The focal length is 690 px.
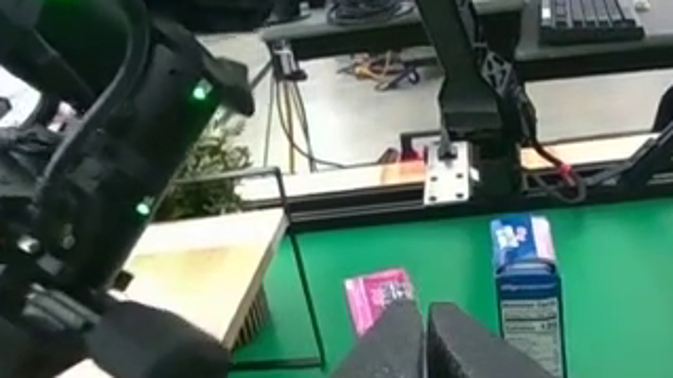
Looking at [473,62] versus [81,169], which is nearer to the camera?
[81,169]

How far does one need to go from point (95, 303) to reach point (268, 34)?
3.117 ft

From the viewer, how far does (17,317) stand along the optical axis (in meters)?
0.296

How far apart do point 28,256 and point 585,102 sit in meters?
3.058

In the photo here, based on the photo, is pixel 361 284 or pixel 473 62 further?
pixel 473 62

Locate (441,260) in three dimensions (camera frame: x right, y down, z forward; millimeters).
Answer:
(105, 72, 675)

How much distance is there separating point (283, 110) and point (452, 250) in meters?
0.729

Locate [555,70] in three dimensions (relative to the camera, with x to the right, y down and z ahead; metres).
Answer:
(0.348, -0.187, 1.077)

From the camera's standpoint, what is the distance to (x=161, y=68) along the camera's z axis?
0.308 m

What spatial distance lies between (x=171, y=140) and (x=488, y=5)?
3.011 feet

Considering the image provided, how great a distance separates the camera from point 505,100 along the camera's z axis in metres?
0.682

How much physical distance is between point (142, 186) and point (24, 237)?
0.199ft

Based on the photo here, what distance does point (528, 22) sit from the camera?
114.9 centimetres

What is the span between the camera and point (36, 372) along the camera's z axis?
1.016 feet

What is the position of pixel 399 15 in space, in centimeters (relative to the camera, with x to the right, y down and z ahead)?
(10.2, -27.6, 110.0)

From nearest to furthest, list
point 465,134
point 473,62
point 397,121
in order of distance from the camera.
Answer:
point 473,62 → point 465,134 → point 397,121

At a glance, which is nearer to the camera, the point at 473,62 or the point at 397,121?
the point at 473,62

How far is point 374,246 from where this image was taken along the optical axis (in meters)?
0.727

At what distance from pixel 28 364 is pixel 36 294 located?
0.034m

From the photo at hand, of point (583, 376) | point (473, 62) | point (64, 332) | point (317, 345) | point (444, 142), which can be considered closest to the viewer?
point (64, 332)

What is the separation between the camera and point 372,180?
0.863m

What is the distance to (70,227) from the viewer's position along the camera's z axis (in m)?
0.289

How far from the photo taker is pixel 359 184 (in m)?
0.854
